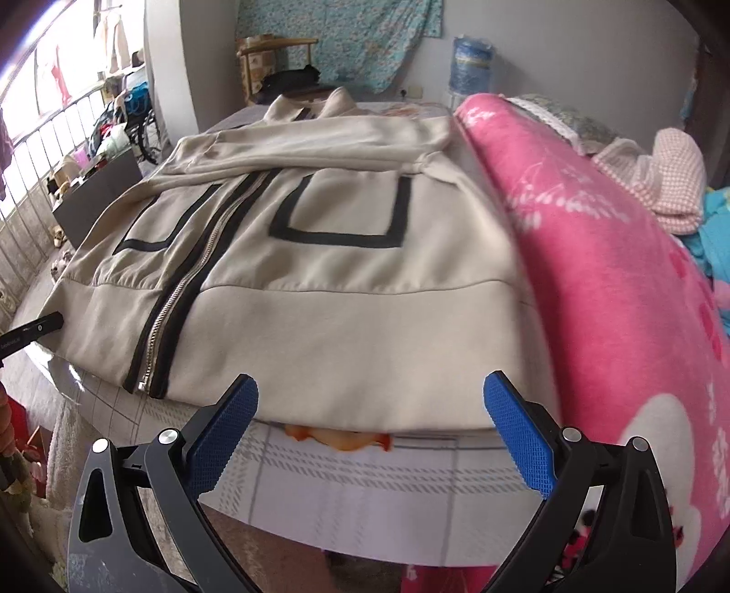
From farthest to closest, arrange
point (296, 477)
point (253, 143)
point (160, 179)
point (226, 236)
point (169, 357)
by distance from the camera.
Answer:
point (253, 143) > point (160, 179) > point (226, 236) > point (169, 357) > point (296, 477)

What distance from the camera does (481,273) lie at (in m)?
0.170

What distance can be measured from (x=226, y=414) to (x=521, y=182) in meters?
0.366

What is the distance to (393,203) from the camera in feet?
0.837

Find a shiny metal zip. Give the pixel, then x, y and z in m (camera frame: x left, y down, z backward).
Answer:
[177,293], at (0.150, -0.005, -0.178)

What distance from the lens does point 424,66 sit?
1319mm

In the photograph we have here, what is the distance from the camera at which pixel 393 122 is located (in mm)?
369

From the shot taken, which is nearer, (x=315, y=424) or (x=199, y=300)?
(x=315, y=424)

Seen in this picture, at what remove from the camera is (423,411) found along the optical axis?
0.432ft

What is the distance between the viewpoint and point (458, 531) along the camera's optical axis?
9.5cm

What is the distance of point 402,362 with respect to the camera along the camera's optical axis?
0.151 meters

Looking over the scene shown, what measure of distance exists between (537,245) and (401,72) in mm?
1820

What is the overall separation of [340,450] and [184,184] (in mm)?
380

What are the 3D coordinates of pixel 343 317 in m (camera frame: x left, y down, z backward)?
(0.018, 0.011, -0.171)

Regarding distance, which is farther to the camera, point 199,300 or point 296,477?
point 199,300

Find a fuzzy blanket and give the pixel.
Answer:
[616, 283]

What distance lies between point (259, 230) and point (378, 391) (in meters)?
0.164

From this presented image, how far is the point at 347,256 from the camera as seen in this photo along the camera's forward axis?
208 mm

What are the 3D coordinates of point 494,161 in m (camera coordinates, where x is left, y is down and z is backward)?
(-0.183, -0.208, -0.356)
